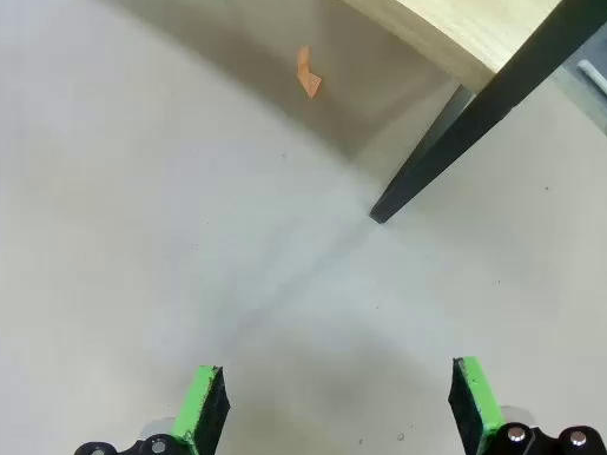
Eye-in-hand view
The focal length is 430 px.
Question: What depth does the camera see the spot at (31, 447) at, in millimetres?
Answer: Roughly 219 mm

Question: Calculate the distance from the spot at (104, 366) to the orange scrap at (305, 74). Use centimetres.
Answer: Roughly 23.6 cm

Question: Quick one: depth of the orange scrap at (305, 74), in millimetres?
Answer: Roughly 287 mm

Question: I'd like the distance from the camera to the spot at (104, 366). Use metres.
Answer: Roughly 0.237 m

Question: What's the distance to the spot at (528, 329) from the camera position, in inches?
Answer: Roughly 10.5 in

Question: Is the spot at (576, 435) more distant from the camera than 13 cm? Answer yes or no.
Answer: No

